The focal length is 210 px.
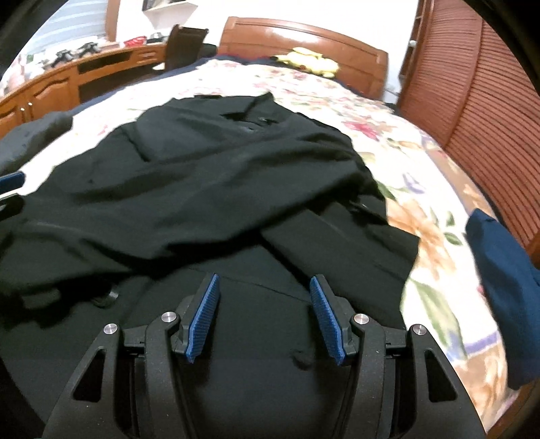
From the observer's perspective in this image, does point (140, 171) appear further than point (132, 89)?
No

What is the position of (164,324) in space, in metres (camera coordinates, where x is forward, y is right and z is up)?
(0.069, -0.039, -0.039)

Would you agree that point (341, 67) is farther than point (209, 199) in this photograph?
Yes

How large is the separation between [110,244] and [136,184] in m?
0.071

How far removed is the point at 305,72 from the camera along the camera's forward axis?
121.3cm

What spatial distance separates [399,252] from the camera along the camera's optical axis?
0.479 feet

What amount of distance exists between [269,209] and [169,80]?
98.1 centimetres

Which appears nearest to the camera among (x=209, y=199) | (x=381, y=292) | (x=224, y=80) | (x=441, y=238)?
(x=381, y=292)

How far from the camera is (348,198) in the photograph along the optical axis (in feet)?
0.680

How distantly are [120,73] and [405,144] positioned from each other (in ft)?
5.878

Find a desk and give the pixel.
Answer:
(68,81)

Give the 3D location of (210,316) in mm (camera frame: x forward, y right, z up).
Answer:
(94, -26, -46)

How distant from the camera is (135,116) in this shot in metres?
0.373

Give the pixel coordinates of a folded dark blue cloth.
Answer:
(506, 287)

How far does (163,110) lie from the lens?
1.035 feet

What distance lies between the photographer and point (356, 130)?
0.498m

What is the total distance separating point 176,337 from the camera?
0.066m

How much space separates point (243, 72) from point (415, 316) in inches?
55.17

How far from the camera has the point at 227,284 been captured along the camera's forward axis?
0.442 ft
